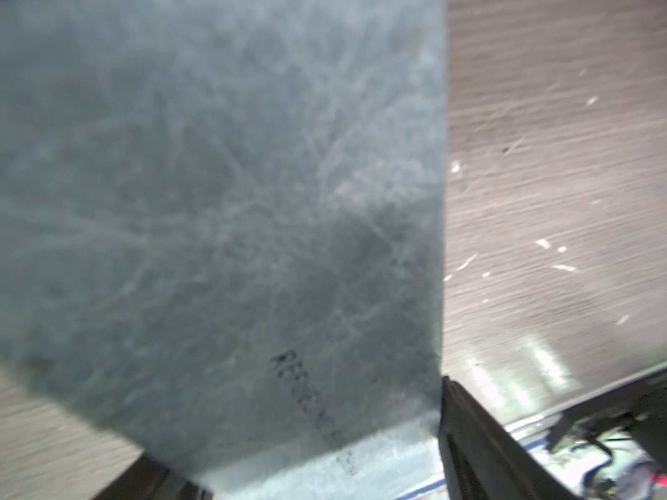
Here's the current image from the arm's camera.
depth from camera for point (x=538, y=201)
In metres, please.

0.098 m.

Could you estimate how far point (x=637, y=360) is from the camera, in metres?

0.229 m.

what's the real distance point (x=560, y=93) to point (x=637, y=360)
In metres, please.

0.263 m.

